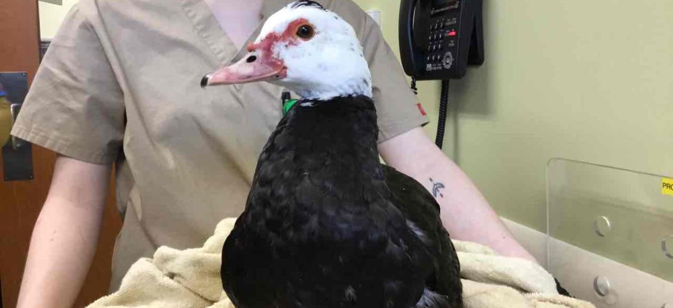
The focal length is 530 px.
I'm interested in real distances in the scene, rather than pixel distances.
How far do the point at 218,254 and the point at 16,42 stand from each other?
3.92ft

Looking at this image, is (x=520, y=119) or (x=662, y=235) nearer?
(x=662, y=235)

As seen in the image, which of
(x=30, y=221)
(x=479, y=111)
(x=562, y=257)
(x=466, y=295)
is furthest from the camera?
(x=30, y=221)

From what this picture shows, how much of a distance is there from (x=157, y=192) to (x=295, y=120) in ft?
0.99

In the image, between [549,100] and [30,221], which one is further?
[30,221]

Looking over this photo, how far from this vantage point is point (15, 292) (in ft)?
5.10

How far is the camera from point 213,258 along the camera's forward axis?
57 centimetres

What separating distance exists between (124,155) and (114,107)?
0.07 metres

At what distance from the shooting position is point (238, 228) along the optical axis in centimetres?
45

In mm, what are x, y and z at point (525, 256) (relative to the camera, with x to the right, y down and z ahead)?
(225, 122, 634)

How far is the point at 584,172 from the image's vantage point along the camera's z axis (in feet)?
2.25

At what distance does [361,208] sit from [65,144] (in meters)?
0.42

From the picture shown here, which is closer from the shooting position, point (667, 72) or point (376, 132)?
point (376, 132)

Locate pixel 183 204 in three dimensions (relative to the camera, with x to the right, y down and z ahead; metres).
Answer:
(-0.19, 0.06, 0.66)

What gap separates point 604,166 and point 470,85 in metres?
0.28

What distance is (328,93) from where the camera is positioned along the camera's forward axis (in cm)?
45

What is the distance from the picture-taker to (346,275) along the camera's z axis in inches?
15.6

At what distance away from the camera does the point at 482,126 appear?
2.86ft

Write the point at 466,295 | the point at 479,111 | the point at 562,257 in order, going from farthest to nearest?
the point at 479,111 > the point at 562,257 > the point at 466,295

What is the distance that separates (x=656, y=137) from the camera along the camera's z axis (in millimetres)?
589

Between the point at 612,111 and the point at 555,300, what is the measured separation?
249 mm

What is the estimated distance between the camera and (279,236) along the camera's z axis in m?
0.40

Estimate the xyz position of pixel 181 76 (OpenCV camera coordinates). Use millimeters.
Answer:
(-191, -95, 655)
